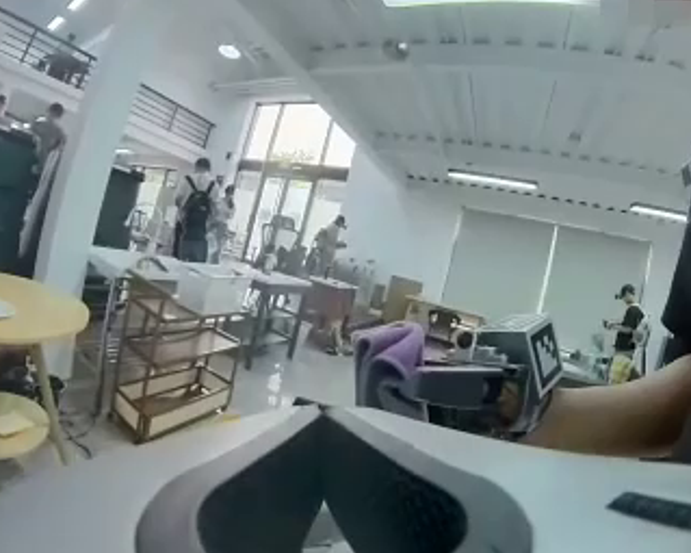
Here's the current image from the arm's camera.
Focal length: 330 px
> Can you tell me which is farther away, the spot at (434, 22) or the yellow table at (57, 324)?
The spot at (434, 22).
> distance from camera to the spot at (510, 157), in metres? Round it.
3.57m.
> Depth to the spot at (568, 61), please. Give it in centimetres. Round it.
170cm.
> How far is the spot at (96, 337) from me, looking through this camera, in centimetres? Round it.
169cm.
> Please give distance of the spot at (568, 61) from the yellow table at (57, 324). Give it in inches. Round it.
117in.
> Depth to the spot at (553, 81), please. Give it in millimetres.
2088mm.
